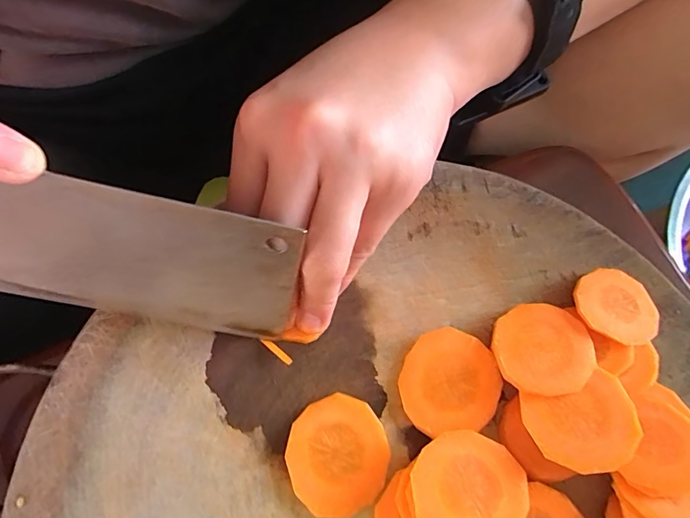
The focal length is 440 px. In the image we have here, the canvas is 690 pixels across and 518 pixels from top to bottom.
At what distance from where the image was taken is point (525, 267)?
0.230 m

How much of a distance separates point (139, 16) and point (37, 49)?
64mm

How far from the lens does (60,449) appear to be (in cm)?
19.8

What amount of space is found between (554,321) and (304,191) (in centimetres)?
13.6

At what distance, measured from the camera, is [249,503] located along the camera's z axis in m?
0.194

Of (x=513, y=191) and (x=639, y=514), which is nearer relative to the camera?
(x=639, y=514)

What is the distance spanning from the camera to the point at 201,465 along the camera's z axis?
19.8cm

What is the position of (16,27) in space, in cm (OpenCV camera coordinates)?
(-18.1, -12.8, 24.2)

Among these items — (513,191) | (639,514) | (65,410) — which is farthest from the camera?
(513,191)

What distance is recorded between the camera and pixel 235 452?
0.658 feet

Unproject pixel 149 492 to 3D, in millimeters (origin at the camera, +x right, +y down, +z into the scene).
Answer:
(-86, 103, 194)

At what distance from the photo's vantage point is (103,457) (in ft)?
0.647

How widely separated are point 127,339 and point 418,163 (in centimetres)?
16.2

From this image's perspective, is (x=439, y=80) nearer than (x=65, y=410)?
Yes

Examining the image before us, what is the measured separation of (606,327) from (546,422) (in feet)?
0.180

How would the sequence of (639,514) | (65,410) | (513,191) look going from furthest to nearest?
(513,191), (65,410), (639,514)

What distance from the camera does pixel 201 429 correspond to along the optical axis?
0.203m

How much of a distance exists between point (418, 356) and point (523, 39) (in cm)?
15.2

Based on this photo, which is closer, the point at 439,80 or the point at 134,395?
the point at 439,80

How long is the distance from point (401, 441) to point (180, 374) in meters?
0.110

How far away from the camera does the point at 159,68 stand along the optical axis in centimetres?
34.1

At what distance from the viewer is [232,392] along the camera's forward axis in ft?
0.686

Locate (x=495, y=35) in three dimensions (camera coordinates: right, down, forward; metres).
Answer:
(0.064, -0.095, 0.188)
